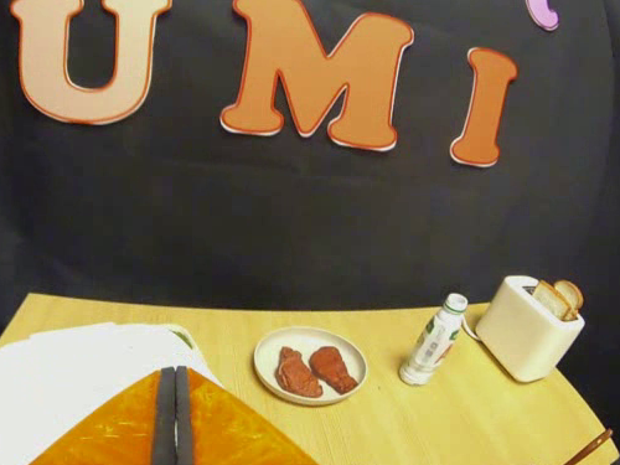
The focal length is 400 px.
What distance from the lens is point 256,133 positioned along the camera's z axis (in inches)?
28.35

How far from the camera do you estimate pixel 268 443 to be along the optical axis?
0.105m

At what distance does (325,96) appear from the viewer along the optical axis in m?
0.715

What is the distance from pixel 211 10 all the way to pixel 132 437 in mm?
728

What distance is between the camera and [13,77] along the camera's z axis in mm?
569

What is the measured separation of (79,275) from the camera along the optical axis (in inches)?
31.44

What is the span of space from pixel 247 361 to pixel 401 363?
0.293 meters

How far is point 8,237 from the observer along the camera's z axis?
74.0 cm

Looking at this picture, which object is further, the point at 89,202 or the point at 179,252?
the point at 179,252

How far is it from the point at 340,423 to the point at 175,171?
0.592 m

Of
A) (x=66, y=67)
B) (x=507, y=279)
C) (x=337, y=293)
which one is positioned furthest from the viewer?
(x=337, y=293)

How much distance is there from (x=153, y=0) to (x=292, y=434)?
84.2 cm

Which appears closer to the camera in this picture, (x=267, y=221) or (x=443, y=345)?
(x=443, y=345)

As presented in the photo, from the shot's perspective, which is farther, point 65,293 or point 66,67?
point 65,293

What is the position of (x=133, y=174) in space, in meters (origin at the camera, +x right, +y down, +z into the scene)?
(-0.342, -0.130, 0.710)

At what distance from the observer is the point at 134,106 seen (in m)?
0.648

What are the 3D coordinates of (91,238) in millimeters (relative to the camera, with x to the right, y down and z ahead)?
(-467, 20, 759)

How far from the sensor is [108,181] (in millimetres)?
707

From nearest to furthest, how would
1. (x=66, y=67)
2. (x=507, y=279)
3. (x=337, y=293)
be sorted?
(x=66, y=67), (x=507, y=279), (x=337, y=293)

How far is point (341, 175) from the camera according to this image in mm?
800

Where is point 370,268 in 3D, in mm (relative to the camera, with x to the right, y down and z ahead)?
(143, 93, 918)

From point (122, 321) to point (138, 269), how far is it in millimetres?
172

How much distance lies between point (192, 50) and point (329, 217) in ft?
1.516
